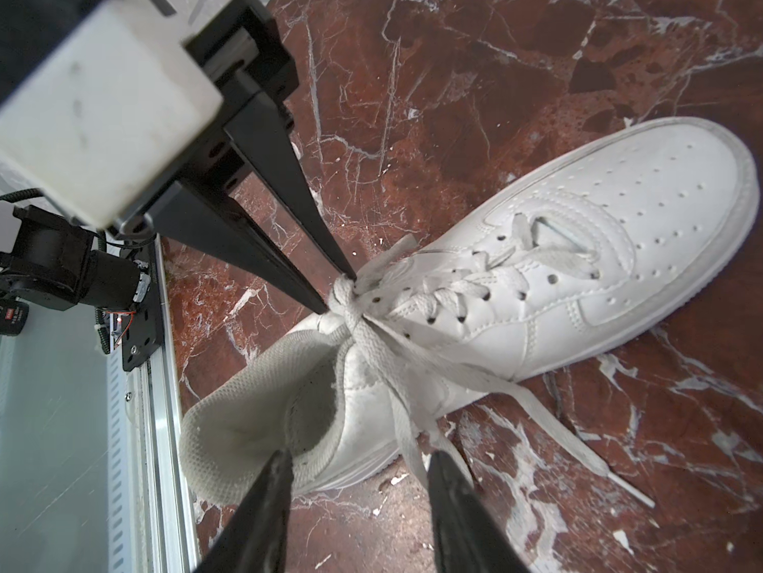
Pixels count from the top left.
I need to move sideways to line up with the shoe, and the move is 3.9 inches right.
Only counting the approach direction, the shoe is forward of the fingertip plane by 2.5 inches.
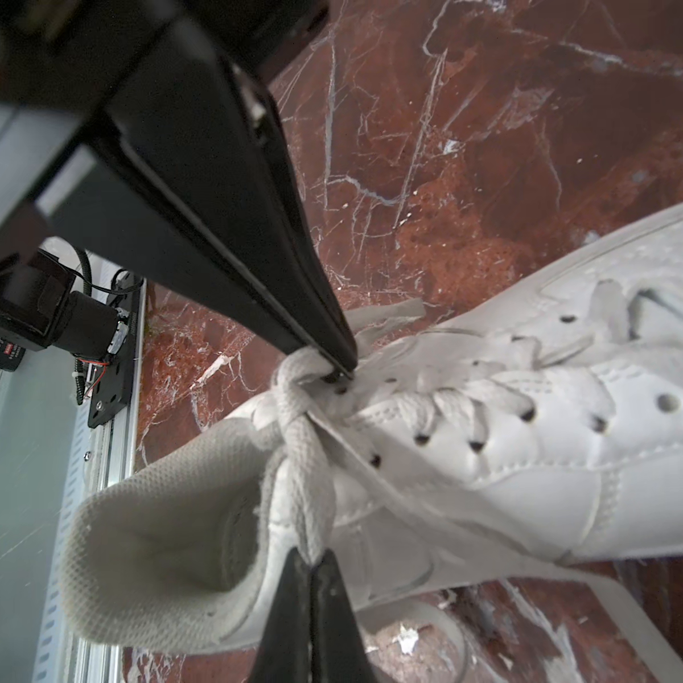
I need to move sideways to line up with the shoe, and the move is 2.8 inches right.
Only counting the approach direction, the shoe is forward of the fingertip plane by 0.2 inches.
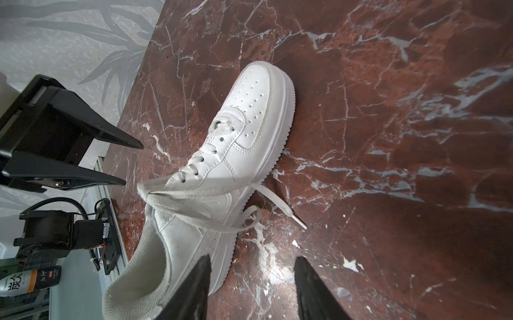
I need to move sideways to line up with the shoe, and the move is 1.8 inches left.
Only counting the approach direction, the shoe is forward of the fingertip plane by 2.5 inches.
